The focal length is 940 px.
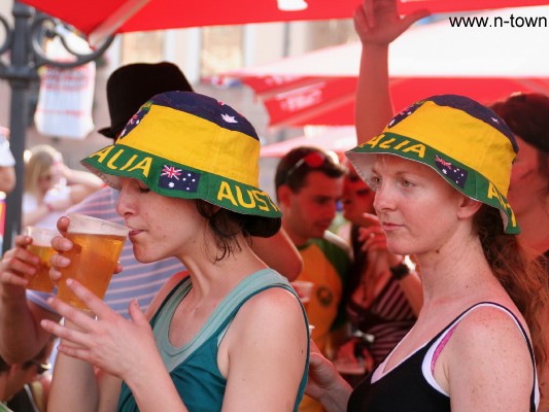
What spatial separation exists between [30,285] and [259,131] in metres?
19.7

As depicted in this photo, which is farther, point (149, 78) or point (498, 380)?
point (149, 78)

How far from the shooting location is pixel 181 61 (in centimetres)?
2281

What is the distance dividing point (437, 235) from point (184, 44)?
20987mm

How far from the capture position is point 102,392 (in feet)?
8.29

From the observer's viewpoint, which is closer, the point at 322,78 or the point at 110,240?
the point at 110,240

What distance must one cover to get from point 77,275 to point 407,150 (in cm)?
88

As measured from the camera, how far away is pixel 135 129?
2256mm

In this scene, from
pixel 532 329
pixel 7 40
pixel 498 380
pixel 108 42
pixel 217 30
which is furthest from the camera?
pixel 217 30

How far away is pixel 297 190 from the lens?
203 inches

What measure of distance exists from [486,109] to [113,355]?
3.46 ft

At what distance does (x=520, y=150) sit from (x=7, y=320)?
6.34 feet

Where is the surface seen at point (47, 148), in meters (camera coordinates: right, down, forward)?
(-2.05, -0.52, 8.55)

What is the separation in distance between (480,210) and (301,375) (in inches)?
23.1

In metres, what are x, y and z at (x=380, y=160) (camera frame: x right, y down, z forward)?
(0.26, -0.11, 2.32)

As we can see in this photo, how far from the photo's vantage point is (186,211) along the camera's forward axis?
2.26 metres

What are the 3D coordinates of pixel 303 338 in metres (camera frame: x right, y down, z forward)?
(0.06, 0.30, 2.12)

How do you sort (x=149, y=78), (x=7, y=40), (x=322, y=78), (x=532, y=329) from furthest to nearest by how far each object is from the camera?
(x=322, y=78) → (x=7, y=40) → (x=149, y=78) → (x=532, y=329)

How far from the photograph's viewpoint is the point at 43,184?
817 cm

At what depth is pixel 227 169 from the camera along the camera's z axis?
2201 mm

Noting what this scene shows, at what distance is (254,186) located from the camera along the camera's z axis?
226cm

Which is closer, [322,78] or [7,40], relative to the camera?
[7,40]

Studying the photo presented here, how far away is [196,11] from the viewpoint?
3.58m
